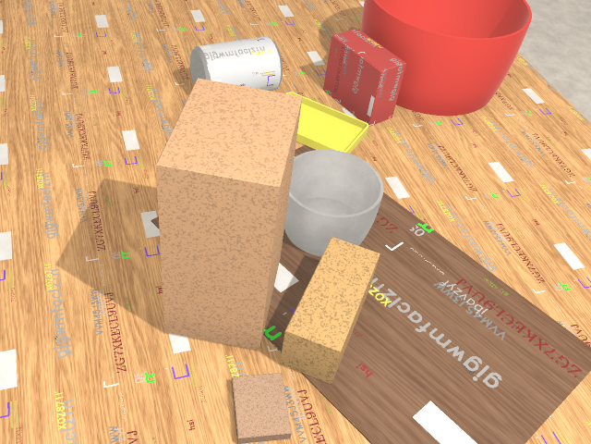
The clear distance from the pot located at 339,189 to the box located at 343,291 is 0.01 m.
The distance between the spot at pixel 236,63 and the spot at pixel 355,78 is 0.16 m.
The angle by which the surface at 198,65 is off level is 89°.
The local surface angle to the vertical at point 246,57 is 54°.
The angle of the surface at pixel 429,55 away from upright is 2°.
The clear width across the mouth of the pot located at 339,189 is 0.10 m.
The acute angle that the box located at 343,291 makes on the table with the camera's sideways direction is 69°.
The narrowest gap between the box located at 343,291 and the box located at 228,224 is 0.02 m.
